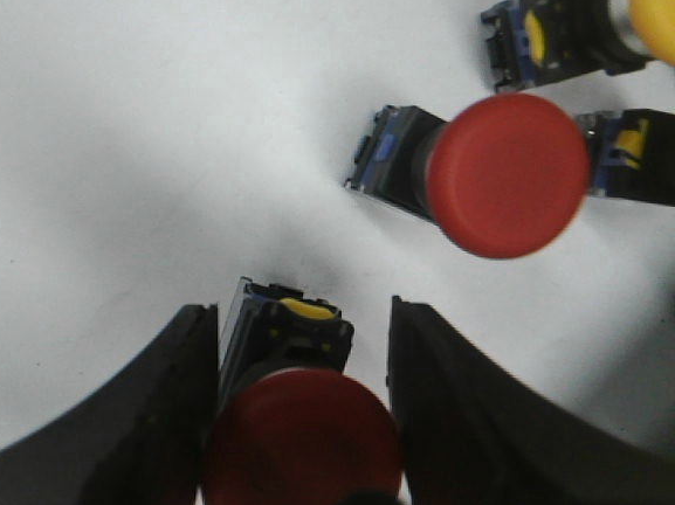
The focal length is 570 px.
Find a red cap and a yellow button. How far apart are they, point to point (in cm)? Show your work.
Red cap: at (507, 170), depth ≈ 12.9 cm
Yellow button: at (649, 23), depth ≈ 13.2 cm
Difference in the image plane ≈ 4.7 cm
Depth difference = 13.2 - 12.9 = 0.3 cm
Straight-line distance = sqrt(difference in the image plane^2 + depth difference^2) = sqrt(4.7^2 + 0.3^2) = 4.7 cm
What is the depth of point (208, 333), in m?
0.117
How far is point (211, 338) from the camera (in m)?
0.118
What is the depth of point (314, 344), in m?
0.151
